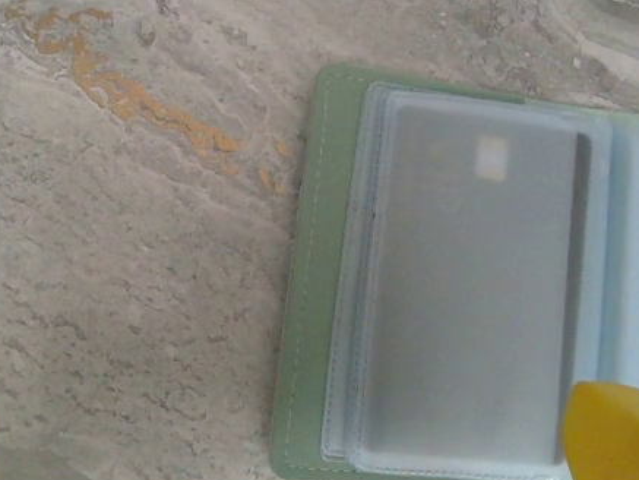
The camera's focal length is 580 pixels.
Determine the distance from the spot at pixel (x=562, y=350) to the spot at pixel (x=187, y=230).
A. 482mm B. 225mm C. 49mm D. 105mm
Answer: D.
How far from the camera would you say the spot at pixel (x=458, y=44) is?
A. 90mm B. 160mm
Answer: B.
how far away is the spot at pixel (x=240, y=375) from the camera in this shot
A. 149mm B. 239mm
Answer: A.
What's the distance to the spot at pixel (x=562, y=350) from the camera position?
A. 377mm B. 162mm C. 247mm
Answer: B.
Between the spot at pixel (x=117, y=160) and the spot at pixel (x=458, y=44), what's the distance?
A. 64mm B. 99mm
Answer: B.
